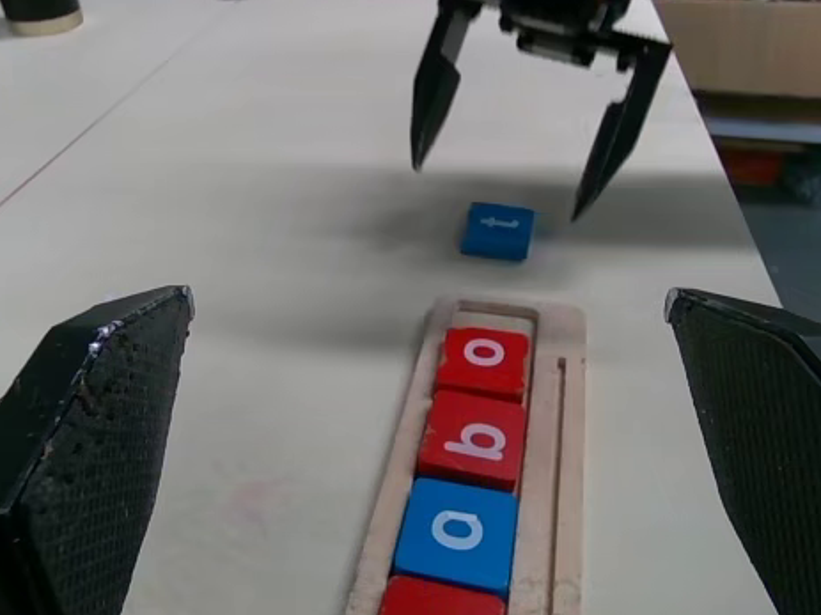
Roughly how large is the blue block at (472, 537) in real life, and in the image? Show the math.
Real span ~ 3.3 cm
Edge pixels: (402, 521), (513, 547)
Apparent span = sqrt((513 - 402)**2 + (547 - 521)**2) = 114 px
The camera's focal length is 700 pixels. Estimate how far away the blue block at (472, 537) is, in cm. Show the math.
Depth = focal length * real span / apparent span = 700 * 3.3 / 114 = 20.3 cm
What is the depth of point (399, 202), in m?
0.377
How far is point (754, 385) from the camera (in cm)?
8.2
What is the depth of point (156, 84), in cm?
54.2
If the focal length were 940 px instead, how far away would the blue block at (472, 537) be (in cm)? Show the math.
Depth = focal length * real span / apparent span = 940 * 3.3 / 114 = 27.2 cm
